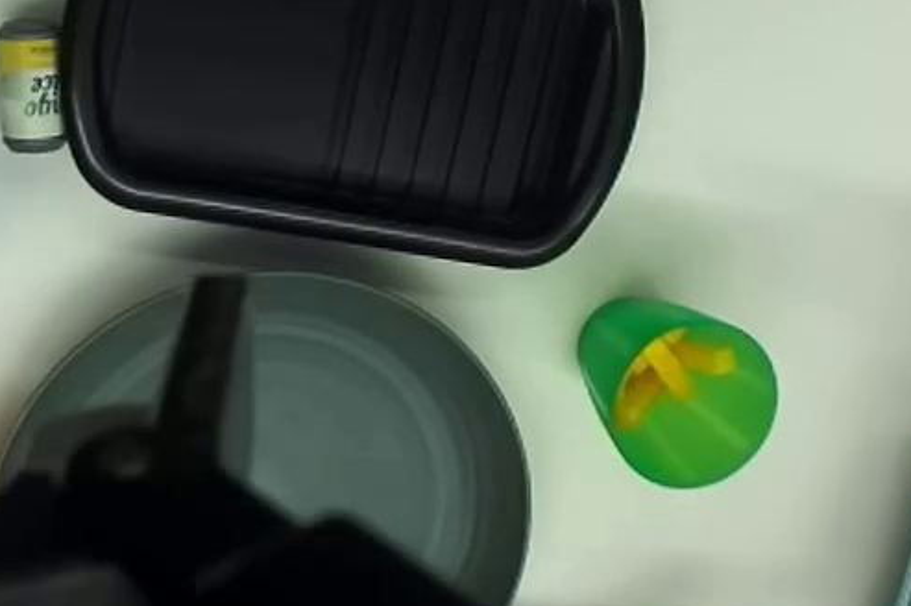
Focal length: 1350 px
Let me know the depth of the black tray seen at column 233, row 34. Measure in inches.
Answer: ~23.9 in
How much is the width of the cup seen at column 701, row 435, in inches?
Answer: ~3.7 in
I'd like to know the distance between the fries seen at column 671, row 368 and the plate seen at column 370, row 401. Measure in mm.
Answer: ~142 mm
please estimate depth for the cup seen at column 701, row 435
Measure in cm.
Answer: ~59.8 cm
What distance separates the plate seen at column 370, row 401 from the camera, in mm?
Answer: ~647 mm
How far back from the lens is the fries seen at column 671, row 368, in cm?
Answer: ~60.4 cm
